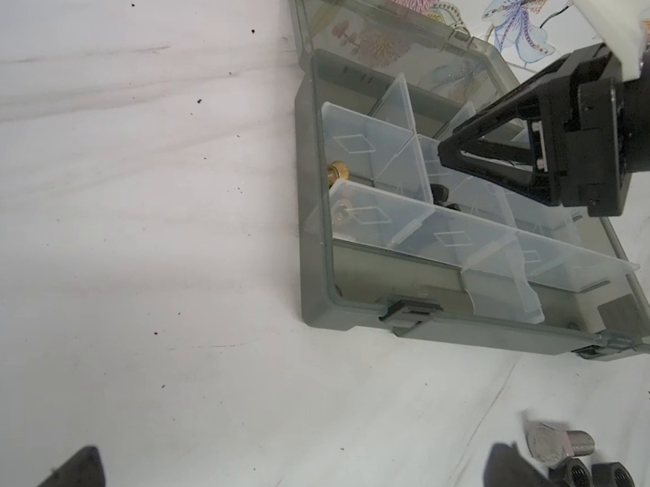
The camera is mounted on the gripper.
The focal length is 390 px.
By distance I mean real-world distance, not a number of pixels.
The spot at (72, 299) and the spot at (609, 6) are twenty-nine centimetres apart.
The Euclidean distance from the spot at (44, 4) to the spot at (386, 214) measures twenty-seven centimetres.
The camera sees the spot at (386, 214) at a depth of twenty-four centimetres.
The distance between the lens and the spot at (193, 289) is twenty-two centimetres.
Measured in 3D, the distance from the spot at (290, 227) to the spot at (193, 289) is eight centimetres.
